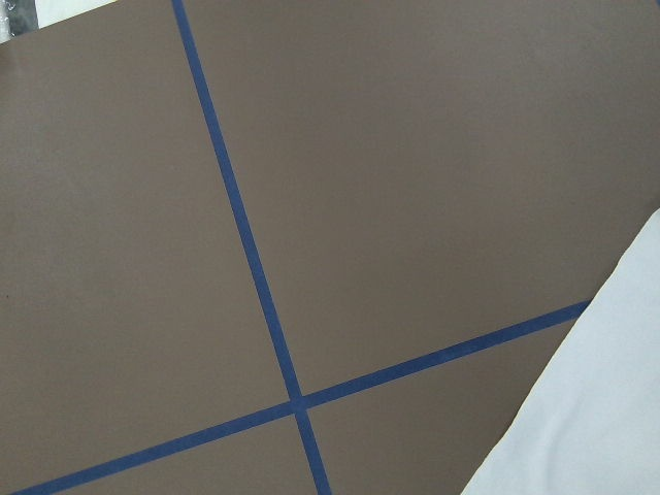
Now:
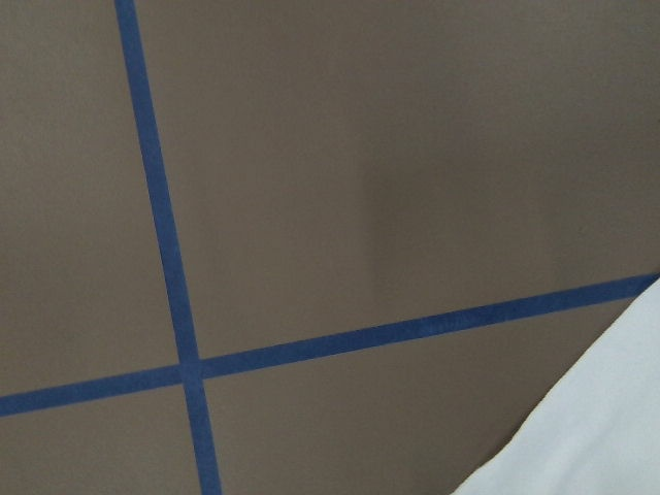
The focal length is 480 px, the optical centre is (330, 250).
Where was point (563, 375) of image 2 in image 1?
[540, 375]
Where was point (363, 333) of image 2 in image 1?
[404, 365]
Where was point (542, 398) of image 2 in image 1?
[530, 393]
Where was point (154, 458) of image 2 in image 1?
[281, 466]
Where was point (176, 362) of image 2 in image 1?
[288, 400]
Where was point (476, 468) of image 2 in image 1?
[494, 446]
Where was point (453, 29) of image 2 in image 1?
[429, 168]
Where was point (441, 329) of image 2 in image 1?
[455, 356]
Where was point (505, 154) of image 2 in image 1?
[475, 238]
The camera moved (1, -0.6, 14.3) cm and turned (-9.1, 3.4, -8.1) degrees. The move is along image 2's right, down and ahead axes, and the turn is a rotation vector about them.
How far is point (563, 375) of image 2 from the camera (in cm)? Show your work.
Match in image 1: (540, 375)
Lens distortion: small
With the camera's turn undone = (540, 375) rotated by (9.1, -3.4, 8.1) degrees = (488, 319)
Parallax in x = 488 - 563 = -75 px
Pixels from centre = 488 - 330 = 158 px
Depth = (focal length * move right - pixels from centre * move ahead) / parallax = (480 * 1 - 158 * 14.3) / (-75) = (480 - 2259.4) / (-75) = -1779.4 / (-75) = 23.7 cm
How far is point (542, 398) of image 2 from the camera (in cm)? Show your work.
Match in image 1: (530, 393)
Lens distortion: small
With the camera's turn undone = (530, 393) rotated by (9.1, -3.4, 8.1) degrees = (475, 334)
Parallax in x = 475 - 542 = -67 px
Pixels from centre = 475 - 330 = 145 px
Depth = (focal length * move right - pixels from centre * move ahead) / parallax = (480 * 1 - 145 * 14.3) / (-67) = (480 - 2073.5) / (-67) = -1593.5 / (-67) = 23.8 cm
